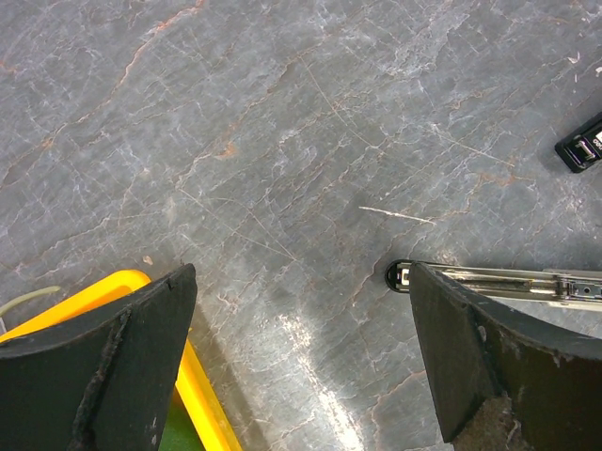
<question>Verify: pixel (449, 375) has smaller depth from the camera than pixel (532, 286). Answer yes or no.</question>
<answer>yes</answer>
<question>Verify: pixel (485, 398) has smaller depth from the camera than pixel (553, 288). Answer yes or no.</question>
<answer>yes</answer>
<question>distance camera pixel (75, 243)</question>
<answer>around 34.5 cm</answer>
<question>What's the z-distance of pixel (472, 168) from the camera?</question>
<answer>around 33.3 cm</answer>
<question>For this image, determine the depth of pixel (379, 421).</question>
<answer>around 31.3 cm</answer>
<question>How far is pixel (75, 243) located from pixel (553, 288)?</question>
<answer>around 42.1 cm</answer>
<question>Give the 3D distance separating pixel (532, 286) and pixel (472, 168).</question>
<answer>around 11.2 cm</answer>
